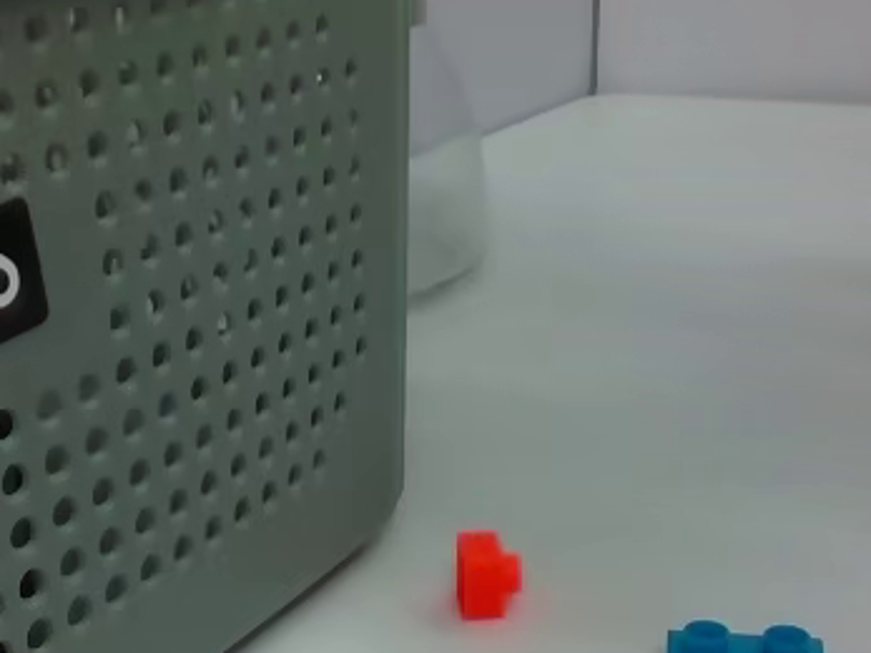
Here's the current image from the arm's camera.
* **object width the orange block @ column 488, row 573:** 1.6 cm
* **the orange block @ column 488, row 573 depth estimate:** 35.1 cm
